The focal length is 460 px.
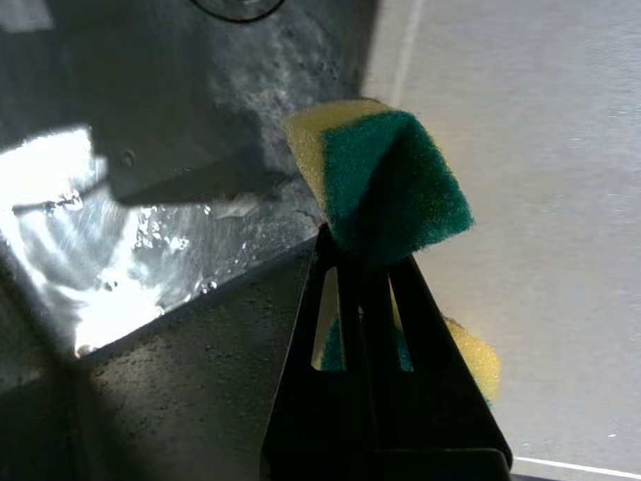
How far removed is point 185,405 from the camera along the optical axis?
1.019 ft

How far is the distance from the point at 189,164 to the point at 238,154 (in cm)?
4.2

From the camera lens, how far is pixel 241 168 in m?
0.379

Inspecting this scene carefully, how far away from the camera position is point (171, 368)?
33.4cm

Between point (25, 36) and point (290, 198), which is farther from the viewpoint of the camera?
point (290, 198)

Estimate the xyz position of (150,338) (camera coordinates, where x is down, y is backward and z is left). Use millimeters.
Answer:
(77, -354, 134)

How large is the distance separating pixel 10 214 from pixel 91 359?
0.119 metres

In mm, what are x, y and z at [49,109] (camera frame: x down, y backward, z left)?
(-87, -304, 181)

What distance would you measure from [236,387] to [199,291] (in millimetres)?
91

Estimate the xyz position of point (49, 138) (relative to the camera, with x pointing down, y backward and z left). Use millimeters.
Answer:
(-69, -306, 183)

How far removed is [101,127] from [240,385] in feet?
0.678

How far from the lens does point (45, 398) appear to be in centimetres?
30.3

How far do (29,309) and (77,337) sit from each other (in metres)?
0.038

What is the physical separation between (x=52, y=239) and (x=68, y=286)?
35mm

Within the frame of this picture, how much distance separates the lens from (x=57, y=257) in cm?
31.7

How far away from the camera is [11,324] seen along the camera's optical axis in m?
0.302

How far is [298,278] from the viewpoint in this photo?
40.4 cm

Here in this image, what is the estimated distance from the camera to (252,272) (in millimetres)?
399

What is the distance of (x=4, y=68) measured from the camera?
28.8 centimetres
